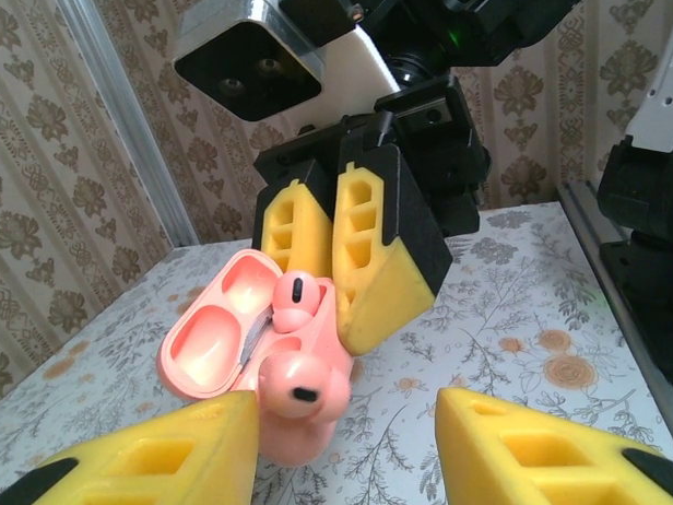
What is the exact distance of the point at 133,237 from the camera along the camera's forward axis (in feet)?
2.675

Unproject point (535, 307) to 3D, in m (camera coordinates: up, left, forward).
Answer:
(-0.057, -0.207, 0.438)

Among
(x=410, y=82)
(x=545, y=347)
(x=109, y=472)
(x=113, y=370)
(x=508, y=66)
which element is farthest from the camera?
(x=508, y=66)

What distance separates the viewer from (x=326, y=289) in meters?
0.143

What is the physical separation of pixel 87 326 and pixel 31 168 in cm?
25.4

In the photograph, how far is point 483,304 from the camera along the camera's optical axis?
46.3cm

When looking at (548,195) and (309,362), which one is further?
(548,195)

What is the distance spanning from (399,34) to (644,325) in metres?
0.327

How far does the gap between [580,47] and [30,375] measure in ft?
2.961

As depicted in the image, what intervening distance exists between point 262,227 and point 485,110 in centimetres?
57.9

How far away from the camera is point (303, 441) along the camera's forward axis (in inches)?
4.43

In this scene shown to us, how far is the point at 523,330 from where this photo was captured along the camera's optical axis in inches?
16.29

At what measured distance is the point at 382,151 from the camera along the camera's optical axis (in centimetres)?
15.2

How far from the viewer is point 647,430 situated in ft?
0.971

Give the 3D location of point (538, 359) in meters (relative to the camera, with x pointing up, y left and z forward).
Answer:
(-0.095, -0.180, 0.377)

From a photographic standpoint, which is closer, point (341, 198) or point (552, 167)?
point (341, 198)

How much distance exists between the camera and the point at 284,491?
1.069ft
